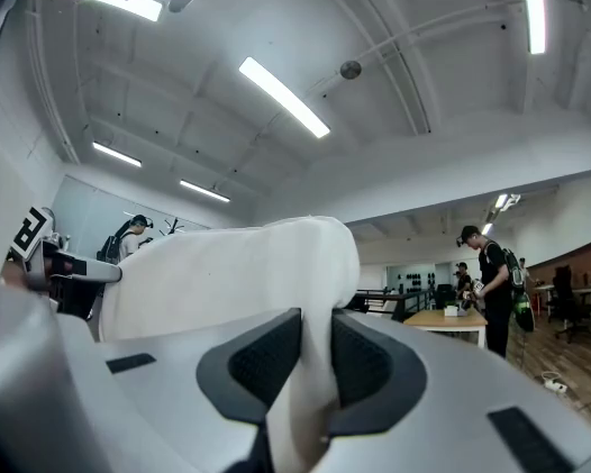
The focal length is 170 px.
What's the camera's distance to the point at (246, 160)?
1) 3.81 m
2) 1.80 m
1) 3.81 m
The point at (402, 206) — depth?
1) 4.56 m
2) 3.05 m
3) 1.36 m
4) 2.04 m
4) 2.04 m
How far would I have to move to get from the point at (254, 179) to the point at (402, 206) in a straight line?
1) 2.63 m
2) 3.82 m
2) 3.82 m
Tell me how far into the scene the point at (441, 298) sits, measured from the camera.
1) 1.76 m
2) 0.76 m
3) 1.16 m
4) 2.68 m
4) 2.68 m
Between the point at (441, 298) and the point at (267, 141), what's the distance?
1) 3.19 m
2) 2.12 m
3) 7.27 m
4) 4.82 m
4) 4.82 m
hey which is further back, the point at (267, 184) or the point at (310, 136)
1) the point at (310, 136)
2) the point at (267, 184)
2) the point at (267, 184)
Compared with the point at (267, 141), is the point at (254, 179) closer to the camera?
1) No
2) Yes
1) No
